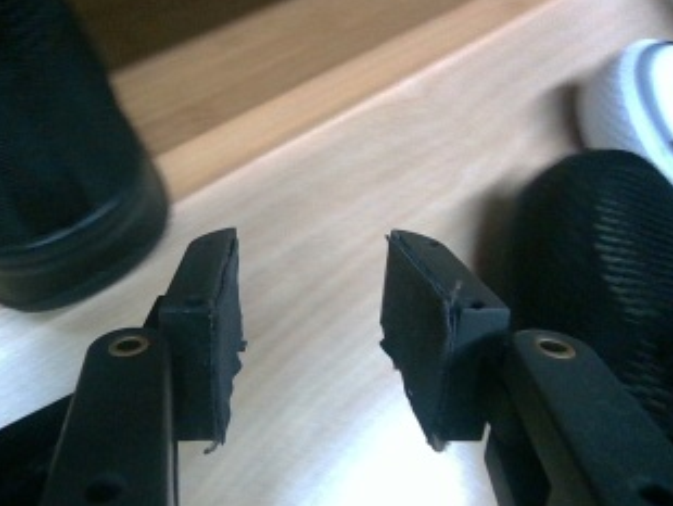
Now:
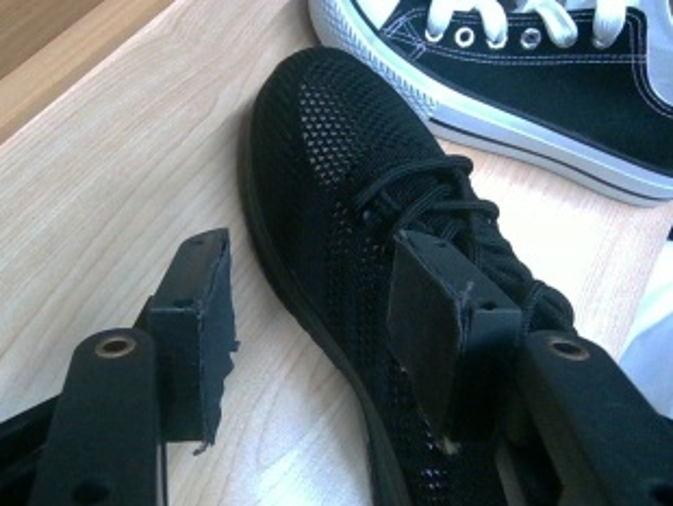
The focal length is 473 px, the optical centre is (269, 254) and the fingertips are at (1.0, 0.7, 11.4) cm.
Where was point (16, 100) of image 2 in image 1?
[264, 131]
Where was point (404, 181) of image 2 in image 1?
out of view
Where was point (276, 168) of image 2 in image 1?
[553, 273]
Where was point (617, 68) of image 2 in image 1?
out of view
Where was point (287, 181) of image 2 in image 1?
[566, 293]
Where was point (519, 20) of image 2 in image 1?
out of view
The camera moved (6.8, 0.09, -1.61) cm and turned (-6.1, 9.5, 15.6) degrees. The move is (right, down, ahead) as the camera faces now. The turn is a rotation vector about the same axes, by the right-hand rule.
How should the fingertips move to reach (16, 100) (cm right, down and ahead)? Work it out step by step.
Same point in image 1: (264, 131)
Lens distortion: small
With the camera's turn undone = (264, 131) rotated by (6.1, -9.5, -15.6) degrees = (142, 90)
Parallax in x = 142 - 16 = 126 px
Pixels from centre = 142 - 269 = -127 px
Depth = (focal length * move right - pixels from centre * move ahead) / parallax = (473 * 6.8 - (-127) * (-1.61)) / 126 = (3216.4 - 204.47) / 126 = 3011.93 / 126 = 23.9 cm
Right of the camera: about -12.9 cm
Down from the camera: about -7.9 cm
From the fingertips = (right, down, depth) - fingertips = (-12.9, -7.9, 23.9) - (1.0, 0.7, 11.4) = (-13.9, -8.6, 12.5) cm
Is that point where the fingertips would close? no
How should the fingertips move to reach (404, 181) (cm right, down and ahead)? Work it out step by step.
Same point in image 1: out of view, so can't triangulate
Estimated depth: about 17.1 cm
Right of the camera = (x - centre x) * depth / focal length = (404 - 269) * 17.1 / 473 = 4.9 cm
Down from the camera = (y - centre y) * depth / focal length = (181 - 254) * 17.1 / 473 = -2.6 cm
From the fingertips = (right, down, depth) - fingertips = (4.9, -2.6, 17.1) - (1.0, 0.7, 11.4) = (3.9, -3.3, 5.7) cm
Is that point where the fingertips would close? no
